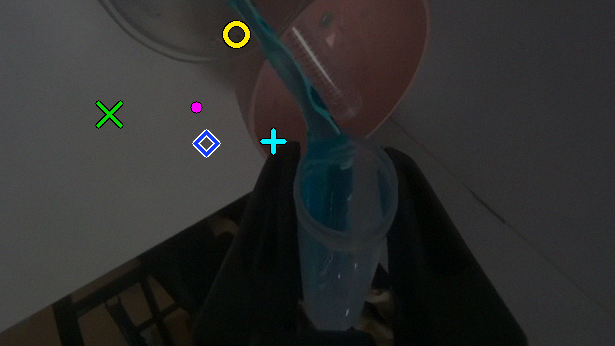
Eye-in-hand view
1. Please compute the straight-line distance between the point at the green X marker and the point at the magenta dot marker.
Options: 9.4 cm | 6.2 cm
6.2 cm
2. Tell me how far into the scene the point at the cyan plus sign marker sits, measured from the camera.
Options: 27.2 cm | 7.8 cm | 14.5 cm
27.2 cm
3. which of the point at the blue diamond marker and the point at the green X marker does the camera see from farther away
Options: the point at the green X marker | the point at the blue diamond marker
the point at the blue diamond marker
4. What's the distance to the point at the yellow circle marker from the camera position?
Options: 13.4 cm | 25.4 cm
25.4 cm
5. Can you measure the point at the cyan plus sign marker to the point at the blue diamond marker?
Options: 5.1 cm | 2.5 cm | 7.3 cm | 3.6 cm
7.3 cm
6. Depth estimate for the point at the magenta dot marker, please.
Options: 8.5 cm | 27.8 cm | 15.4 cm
27.8 cm
